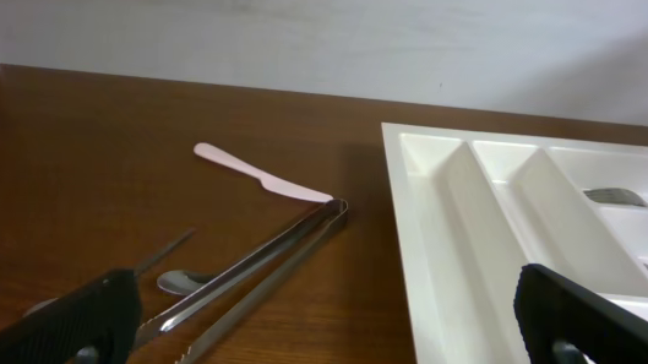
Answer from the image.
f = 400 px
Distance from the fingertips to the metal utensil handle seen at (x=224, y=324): 7.9 inches.
